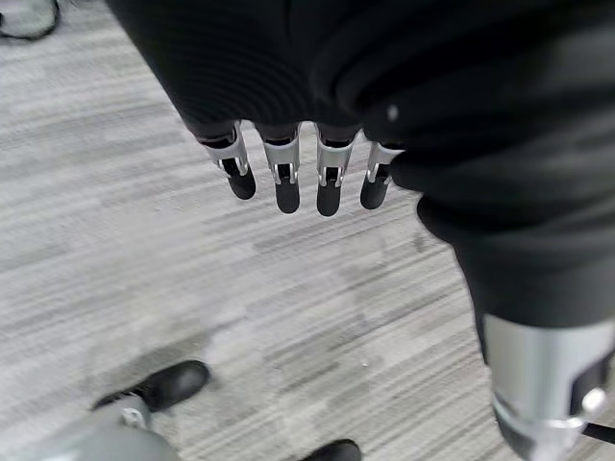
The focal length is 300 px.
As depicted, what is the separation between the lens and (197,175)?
62.4 cm

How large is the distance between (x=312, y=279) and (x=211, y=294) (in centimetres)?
20.3

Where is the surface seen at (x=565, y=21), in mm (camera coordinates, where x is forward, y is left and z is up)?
(36, -30, 28)

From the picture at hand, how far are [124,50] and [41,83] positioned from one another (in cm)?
17.2

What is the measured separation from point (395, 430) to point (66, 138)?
870 mm

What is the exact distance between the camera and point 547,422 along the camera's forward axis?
6.7 cm

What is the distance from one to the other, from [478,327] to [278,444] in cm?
60.5

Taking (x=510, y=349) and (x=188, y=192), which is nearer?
(x=510, y=349)

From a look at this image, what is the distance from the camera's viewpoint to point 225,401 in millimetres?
552

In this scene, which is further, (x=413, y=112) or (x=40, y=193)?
(x=40, y=193)

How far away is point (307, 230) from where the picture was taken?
65.9 centimetres

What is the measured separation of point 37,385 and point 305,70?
0.67 metres

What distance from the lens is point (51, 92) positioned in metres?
0.59

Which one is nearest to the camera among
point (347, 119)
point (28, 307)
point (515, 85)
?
point (515, 85)

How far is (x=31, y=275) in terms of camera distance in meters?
0.52

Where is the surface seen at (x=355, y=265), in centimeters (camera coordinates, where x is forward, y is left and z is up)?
(67.1, -8.7, -3.6)

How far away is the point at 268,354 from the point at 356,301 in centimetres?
21.3

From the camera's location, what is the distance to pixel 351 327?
0.64 meters

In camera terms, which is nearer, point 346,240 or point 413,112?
point 413,112

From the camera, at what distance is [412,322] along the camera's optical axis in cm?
68.5

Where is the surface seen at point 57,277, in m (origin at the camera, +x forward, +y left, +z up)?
(0.529, 0.452, -0.048)

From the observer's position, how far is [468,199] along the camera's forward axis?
0.176 ft

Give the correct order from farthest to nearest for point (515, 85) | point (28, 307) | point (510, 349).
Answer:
point (28, 307) → point (510, 349) → point (515, 85)
